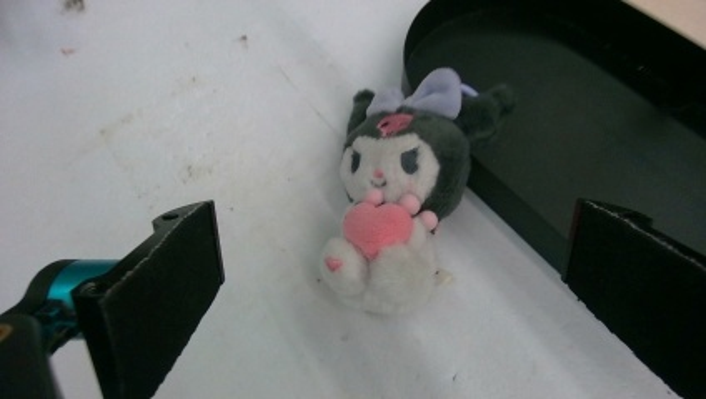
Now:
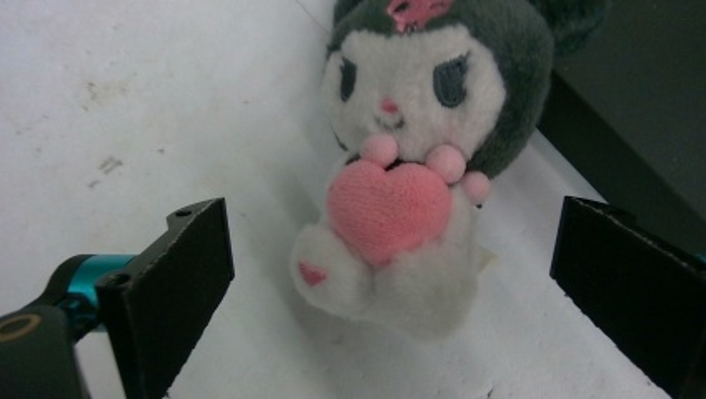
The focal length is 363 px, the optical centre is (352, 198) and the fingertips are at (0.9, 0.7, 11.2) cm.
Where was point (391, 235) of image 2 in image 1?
[378, 237]
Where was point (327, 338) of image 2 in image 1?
[338, 335]
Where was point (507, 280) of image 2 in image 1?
[462, 295]
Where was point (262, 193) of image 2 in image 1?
[297, 236]
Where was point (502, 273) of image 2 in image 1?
[459, 291]
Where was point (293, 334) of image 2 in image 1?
[314, 332]
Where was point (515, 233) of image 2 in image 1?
[466, 264]
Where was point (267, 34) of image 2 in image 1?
[304, 138]
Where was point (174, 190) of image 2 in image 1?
[237, 233]
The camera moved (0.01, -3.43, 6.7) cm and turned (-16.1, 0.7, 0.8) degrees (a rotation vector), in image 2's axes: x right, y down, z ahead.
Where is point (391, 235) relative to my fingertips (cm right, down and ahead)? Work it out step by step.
In image 1: (378, 237)
Lens distortion: small
With the camera's turn undone = (378, 237) rotated by (16.1, -0.7, -0.8) degrees = (374, 134)
Parallax in y = 134 − 235 = -101 px
Pixels from centre = 134 − 198 = -64 px
Depth = (focal length × move down − pixels from centre × move ahead) ÷ parallax = (363 × (-3.43) − (-64) × 6.7) ÷ (-101) = (-1245.09 − (-428.8)) ÷ (-101) = -816.29 ÷ (-101) = 8.1 cm
Right of the camera = (x − centre x) × depth ÷ focal length = (391 − 352) × 8.1 ÷ 363 = 0.9 cm
Down from the camera = (y − centre y) × depth ÷ focal length = (235 − 198) × 8.1 ÷ 363 = 0.8 cm
Offset = (right, down, depth) − fingertips = (0.9, 0.8, 8.1) − (0.9, 0.7, 11.2) = (0.0, 0.1, -3.1) cm
Between the fingers? maybe
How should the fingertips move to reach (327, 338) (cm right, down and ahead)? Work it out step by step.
In image 1: (338, 335)
Lens distortion: small
With the camera's turn undone = (338, 335) rotated by (16.1, -0.7, -0.8) degrees = (336, 227)
Parallax in y = 227 − 338 = -111 px
Pixels from centre = 227 − 198 = 29 px
Depth = (focal length × move down − pixels from centre × move ahead) ÷ parallax = (363 × (-3.43) − 29 × 6.7) ÷ (-111) = (-1245.09 − 194.3) ÷ (-111) = -1439.39 ÷ (-111) = 13.0 cm
Right of the camera = (x − centre x) × depth ÷ focal length = (327 − 352) × 13.0 ÷ 363 = -0.9 cm
Down from the camera = (y − centre y) × depth ÷ focal length = (338 − 198) × 13.0 ÷ 363 = 5.0 cm
Offset = (right, down, depth) − fingertips = (-0.9, 5.0, 13.0) − (0.9, 0.7, 11.2) = (-1.8, 4.3, 1.8) cm
Between the fingers? no
